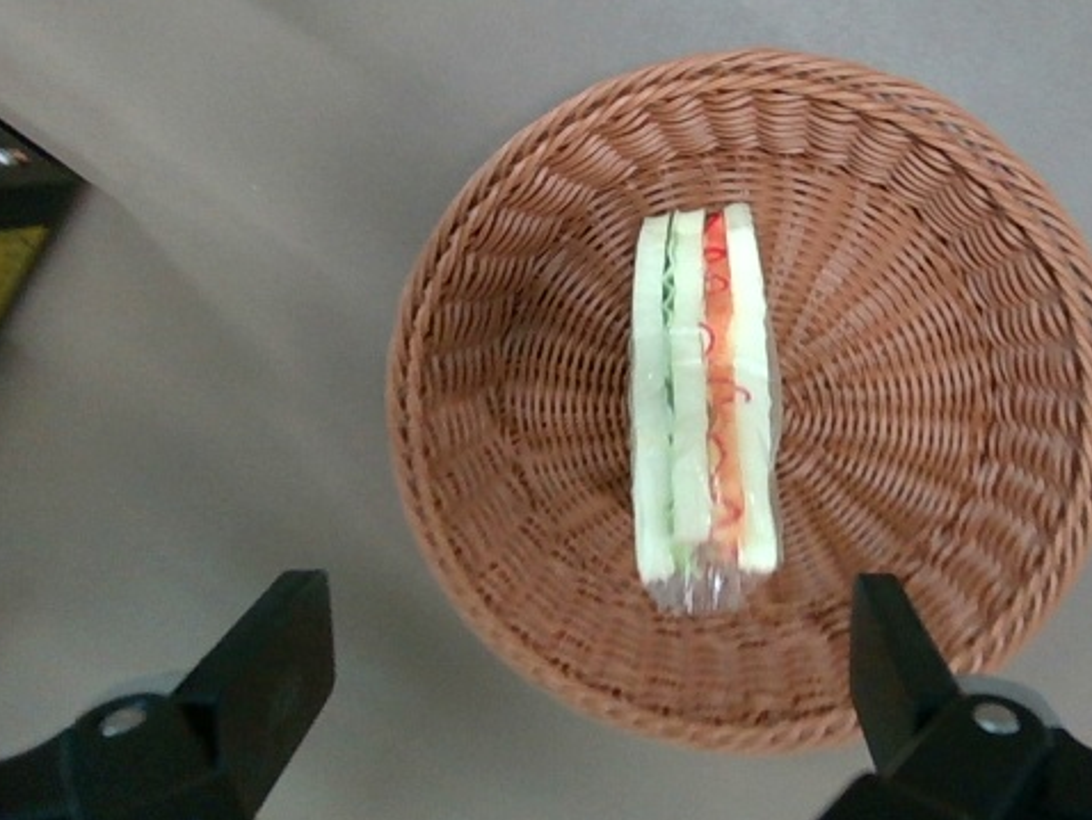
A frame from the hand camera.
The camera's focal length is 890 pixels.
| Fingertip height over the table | 0.245 meters |
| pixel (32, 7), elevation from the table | 0.000 meters |
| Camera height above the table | 0.395 meters |
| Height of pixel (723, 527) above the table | 0.124 meters |
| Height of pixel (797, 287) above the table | 0.021 meters |
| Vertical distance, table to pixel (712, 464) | 0.111 meters |
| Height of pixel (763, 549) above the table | 0.125 meters |
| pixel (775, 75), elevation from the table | 0.055 meters |
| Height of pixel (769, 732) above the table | 0.056 meters |
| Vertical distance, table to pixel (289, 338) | 0.000 meters |
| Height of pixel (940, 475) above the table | 0.017 meters |
